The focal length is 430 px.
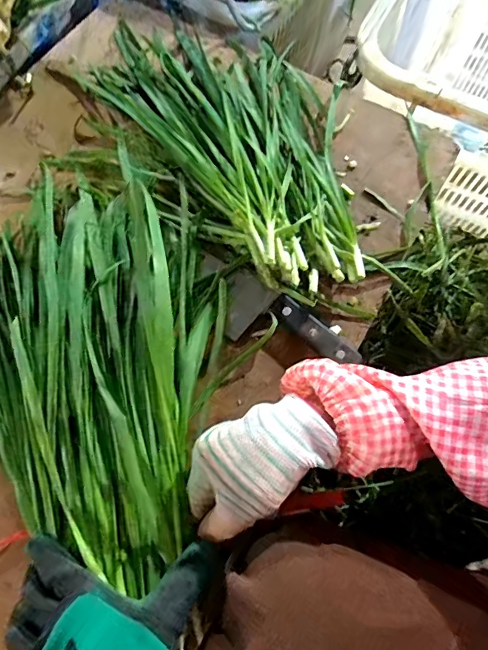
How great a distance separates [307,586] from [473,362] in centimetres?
20.1

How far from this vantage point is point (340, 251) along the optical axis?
426 mm

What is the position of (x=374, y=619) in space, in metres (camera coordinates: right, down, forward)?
(0.080, 0.182, 0.268)

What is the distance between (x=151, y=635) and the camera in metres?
0.27

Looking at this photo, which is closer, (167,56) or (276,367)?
(276,367)

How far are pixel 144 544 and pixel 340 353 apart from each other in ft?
0.73

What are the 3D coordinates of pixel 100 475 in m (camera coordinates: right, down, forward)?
(-0.109, 0.115, 0.331)

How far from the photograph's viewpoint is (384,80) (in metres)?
0.53

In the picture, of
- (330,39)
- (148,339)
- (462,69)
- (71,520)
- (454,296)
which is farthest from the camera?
(462,69)

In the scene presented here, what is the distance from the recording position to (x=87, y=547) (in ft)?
1.01

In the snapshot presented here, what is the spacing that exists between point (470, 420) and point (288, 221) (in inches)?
9.26

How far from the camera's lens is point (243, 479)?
29.4 cm

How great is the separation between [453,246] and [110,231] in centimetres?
51.9

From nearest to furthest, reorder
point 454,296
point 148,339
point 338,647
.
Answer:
point 338,647
point 148,339
point 454,296

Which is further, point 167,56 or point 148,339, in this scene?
point 167,56

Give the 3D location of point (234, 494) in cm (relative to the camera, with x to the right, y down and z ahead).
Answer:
(-0.6, 11.6, 29.5)

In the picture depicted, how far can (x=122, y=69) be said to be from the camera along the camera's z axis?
534 millimetres

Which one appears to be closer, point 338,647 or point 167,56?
point 338,647

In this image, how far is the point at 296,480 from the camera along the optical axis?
0.29 metres

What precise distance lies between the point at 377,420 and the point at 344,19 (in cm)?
79.2

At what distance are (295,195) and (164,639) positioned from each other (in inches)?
14.82

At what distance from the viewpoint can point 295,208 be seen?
0.43 m

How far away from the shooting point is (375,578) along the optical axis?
290mm
